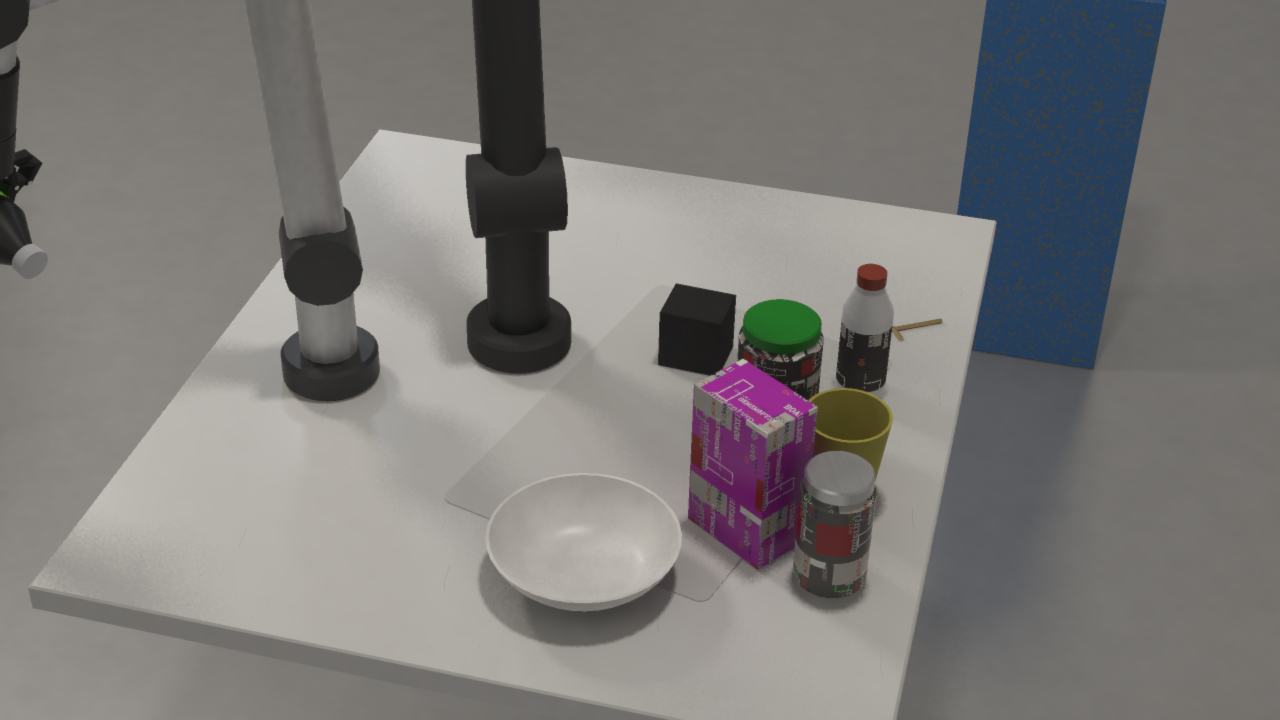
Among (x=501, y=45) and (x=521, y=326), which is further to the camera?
(x=521, y=326)

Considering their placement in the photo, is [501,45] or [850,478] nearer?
[850,478]

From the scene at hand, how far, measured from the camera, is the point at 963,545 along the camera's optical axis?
2914 mm

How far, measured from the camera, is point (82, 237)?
357.4cm

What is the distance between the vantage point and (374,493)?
5.957ft

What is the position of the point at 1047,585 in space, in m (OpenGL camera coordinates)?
(0.612, -0.339, -2.844)

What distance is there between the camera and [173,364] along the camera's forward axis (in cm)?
325.3

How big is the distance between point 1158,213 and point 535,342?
210.6cm

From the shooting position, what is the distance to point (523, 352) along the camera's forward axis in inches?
77.03

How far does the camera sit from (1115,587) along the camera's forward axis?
2.843 meters

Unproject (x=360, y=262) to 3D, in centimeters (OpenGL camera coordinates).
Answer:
(-27.3, 9.5, -184.9)

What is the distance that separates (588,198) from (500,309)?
1.139 ft

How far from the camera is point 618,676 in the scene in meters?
1.626

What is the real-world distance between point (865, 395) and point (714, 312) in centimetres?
22.4

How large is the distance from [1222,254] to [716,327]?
196.5 cm

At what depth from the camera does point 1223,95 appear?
4.127 meters

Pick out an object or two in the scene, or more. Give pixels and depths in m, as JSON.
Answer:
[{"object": "hex key", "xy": [912, 326], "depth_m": 2.055}, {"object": "bowl", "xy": [583, 540], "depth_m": 1.758}]

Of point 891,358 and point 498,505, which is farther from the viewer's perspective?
point 891,358
